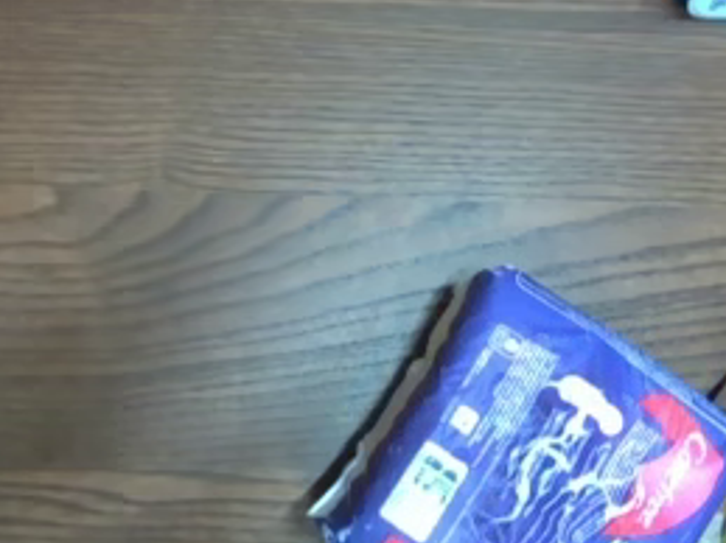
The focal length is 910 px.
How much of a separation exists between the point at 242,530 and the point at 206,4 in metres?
0.236

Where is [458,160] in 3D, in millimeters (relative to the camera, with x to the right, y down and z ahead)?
(43, -50, 419)

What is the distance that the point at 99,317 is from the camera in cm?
39.0

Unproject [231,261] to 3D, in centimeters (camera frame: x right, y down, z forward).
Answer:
(-5.9, -0.4, 40.0)

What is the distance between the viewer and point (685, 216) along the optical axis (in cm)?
43.0

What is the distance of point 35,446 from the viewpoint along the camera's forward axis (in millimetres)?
379

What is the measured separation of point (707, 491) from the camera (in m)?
0.356

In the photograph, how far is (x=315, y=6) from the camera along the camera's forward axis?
1.380ft

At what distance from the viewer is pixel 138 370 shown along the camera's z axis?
0.389m

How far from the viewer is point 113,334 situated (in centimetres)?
39.0

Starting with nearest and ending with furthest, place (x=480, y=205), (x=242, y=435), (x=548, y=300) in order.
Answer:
(x=548, y=300), (x=242, y=435), (x=480, y=205)

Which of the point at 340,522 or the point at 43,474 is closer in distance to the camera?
the point at 340,522

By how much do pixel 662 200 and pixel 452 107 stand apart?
10.6 centimetres

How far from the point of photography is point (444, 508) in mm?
339

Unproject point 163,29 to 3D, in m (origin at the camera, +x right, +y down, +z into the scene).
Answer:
(-0.091, -0.110, 0.410)

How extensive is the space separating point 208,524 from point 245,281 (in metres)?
0.106

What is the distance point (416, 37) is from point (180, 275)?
0.154 meters

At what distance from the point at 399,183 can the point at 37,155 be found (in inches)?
6.36

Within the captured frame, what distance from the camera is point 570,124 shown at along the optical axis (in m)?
0.428

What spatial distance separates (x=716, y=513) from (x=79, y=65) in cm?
32.7

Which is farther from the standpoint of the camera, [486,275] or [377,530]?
[486,275]

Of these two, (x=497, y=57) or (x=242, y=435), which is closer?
(x=242, y=435)

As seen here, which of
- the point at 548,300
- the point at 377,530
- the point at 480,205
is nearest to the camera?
the point at 377,530
